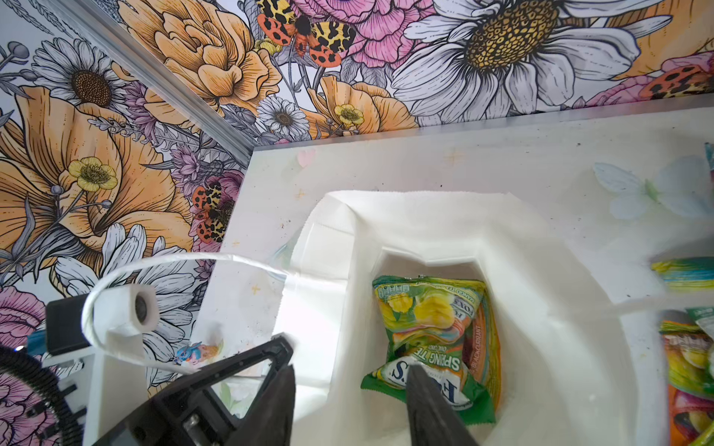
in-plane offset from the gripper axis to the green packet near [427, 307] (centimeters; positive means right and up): (+8.9, -10.2)
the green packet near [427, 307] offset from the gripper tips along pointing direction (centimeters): 15.1
